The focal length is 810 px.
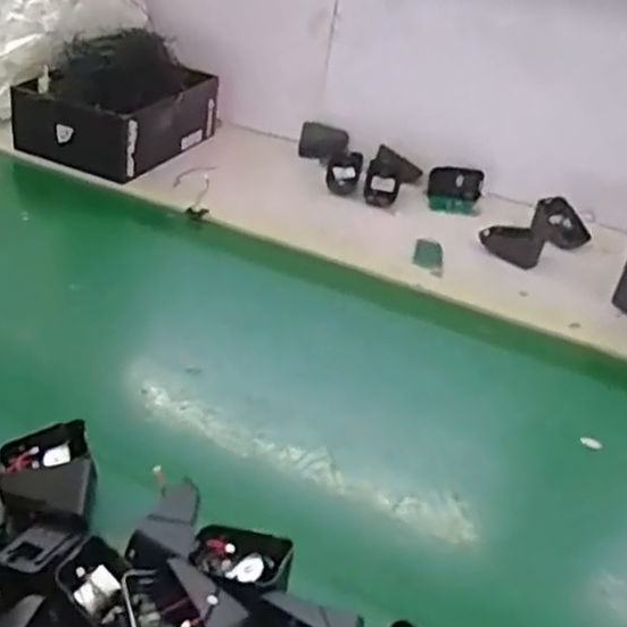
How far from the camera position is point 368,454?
3.254 ft

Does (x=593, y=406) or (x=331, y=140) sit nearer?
(x=593, y=406)

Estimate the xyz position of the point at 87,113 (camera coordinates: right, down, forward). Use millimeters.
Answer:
(-287, -253, 995)

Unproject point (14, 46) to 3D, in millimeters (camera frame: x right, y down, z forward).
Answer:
(-409, -366, 1061)

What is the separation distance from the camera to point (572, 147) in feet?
3.714

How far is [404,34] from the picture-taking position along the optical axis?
1101 mm

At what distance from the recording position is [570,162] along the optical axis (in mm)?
1143

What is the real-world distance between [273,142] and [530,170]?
13.96 inches

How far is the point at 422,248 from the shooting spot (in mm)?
979

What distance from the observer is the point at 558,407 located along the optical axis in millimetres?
931

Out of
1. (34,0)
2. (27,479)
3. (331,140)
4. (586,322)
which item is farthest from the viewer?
(331,140)

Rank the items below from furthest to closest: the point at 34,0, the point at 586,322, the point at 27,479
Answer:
the point at 34,0 > the point at 586,322 > the point at 27,479

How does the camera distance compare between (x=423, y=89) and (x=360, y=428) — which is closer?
(x=360, y=428)

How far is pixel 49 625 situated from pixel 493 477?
60.9 cm

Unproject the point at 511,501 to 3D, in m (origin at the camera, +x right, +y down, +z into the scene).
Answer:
(0.218, 0.213, 0.975)

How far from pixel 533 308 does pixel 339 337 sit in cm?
20.7

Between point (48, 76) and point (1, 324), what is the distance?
0.342 metres

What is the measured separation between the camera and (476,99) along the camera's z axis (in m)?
1.120

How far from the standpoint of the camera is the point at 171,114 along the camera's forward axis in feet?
3.545

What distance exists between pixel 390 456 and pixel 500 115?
47.7 cm

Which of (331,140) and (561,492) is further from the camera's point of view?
(331,140)

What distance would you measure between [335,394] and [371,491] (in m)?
0.127

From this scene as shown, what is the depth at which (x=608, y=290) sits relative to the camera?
0.954 m
